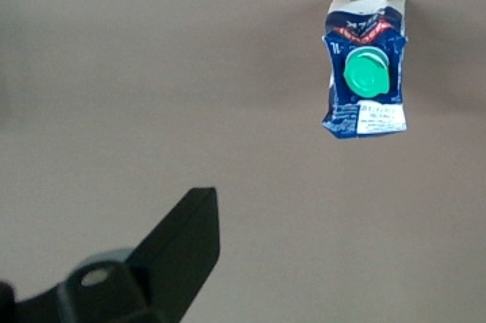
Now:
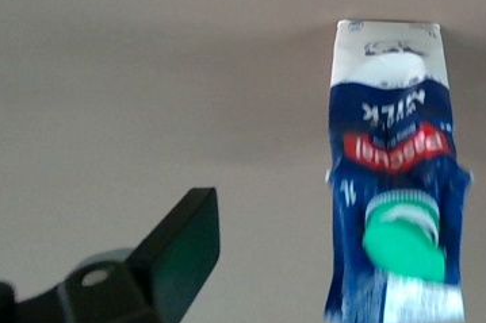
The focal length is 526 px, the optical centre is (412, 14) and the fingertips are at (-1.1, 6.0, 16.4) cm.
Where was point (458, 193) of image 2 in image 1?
[400, 49]
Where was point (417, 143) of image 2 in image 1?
[377, 28]
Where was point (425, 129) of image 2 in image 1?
[382, 21]
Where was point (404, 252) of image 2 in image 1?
[366, 70]
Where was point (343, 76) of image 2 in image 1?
[333, 10]
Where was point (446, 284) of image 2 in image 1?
[393, 101]
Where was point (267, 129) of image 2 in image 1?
[282, 80]
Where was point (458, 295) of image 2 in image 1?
[401, 111]
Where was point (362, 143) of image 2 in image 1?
[344, 30]
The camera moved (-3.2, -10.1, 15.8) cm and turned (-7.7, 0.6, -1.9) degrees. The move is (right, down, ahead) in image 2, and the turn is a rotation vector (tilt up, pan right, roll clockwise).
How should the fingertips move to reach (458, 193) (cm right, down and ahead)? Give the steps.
Match in image 1: (400, 49)
Lens distortion: small
Corrected for the turn = (400, 49) rotated by (7.7, -0.6, 1.9) degrees = (394, -22)
Parallax in y = -22 - 193 = -215 px
Pixels from centre = -22 - 14 = -36 px
Depth = (focal length * move down - pixels from centre * move ahead) / parallax = (526 * (-10.1) - (-36) * 15.8) / (-215) = (-5312.6 - (-568.8)) / (-215) = -4743.8 / (-215) = 22.1 cm
Right of the camera = (x - centre x) * depth / focal length = (458 - 412) * 22.1 / 526 = 1.9 cm
Down from the camera = (y - centre y) * depth / focal length = (193 - 14) * 22.1 / 526 = 7.5 cm
From the fingertips = (right, down, depth) - fingertips = (1.9, 7.5, 22.1) - (-1.1, 6.0, 16.4) = (3.0, 1.5, 5.7) cm
Would the fingertips close on that exact spot? no
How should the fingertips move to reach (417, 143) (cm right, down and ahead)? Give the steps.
Match in image 1: (377, 28)
Lens distortion: small
Corrected for the turn = (377, 28) rotated by (7.7, -0.6, 1.9) degrees = (372, -44)
Parallax in y = -44 - 143 = -187 px
Pixels from centre = -44 - 14 = -58 px
Depth = (focal length * move down - pixels from centre * move ahead) / parallax = (526 * (-10.1) - (-58) * 15.8) / (-187) = (-5312.6 - (-916.4)) / (-187) = -4396.2 / (-187) = 23.5 cm
Right of the camera = (x - centre x) * depth / focal length = (417 - 412) * 23.5 / 526 = 0.2 cm
Down from the camera = (y - centre y) * depth / focal length = (143 - 14) * 23.5 / 526 = 5.8 cm
From the fingertips = (right, down, depth) - fingertips = (0.2, 5.8, 23.5) - (-1.1, 6.0, 16.4) = (1.3, -0.2, 7.1) cm
Would the fingertips close on that exact spot? no
